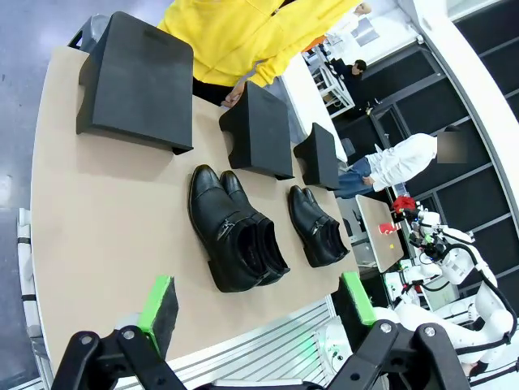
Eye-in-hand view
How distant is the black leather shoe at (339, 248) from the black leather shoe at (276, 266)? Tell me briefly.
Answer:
approx 38.4 cm
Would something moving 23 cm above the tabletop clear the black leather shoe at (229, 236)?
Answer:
Yes.
